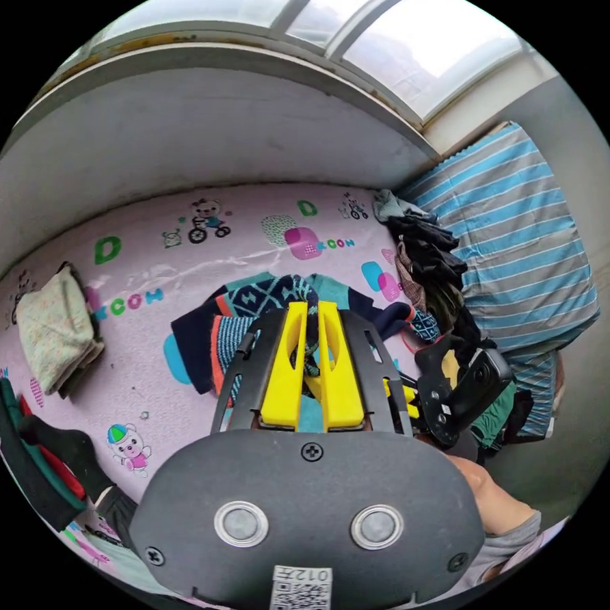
Prompt: Need depth of the pink printed bed sheet at pixel (180, 246) from the camera. Answer in centimeters. A rough figure will do. Spell it out.
Response: forty-eight centimetres

Prompt: Need depth of point (389, 206) from the camera. Answer in centimeters. A rough figure will do. Spell it out.
Response: ninety-six centimetres

Prompt: Need depth of point (390, 327) from the camera. Answer in centimeters. A rough figure will do. Spell it out.
Response: seventy-three centimetres

Prompt: Need depth of point (343, 283) from the camera. Answer in centimeters. A rough figure will do. Spell it out.
Response: seventy-two centimetres

Prompt: Need depth of point (159, 433) from the camera. Answer in centimeters. A rough figure will do. Spell it out.
Response: thirty-two centimetres

Prompt: Need depth of point (165, 449) from the camera. Answer in centimeters. A rough figure will do. Spell it out.
Response: thirty-one centimetres

